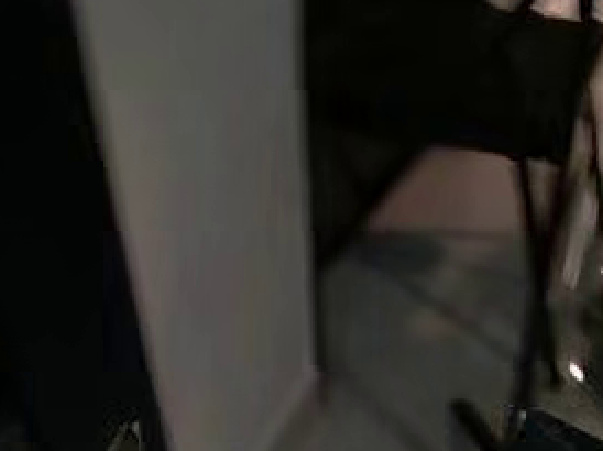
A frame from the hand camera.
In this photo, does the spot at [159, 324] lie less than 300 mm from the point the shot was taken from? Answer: no
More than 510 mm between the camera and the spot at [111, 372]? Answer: yes
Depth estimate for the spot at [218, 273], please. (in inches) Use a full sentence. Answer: In camera coordinates, the spot at [218, 273] has a depth of 33.3 in.
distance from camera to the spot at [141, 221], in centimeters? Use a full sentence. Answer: In camera coordinates, the spot at [141, 221] has a depth of 71.0 cm.
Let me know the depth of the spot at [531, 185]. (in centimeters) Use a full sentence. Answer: The distance between the lens and the spot at [531, 185] is 106.9 cm.
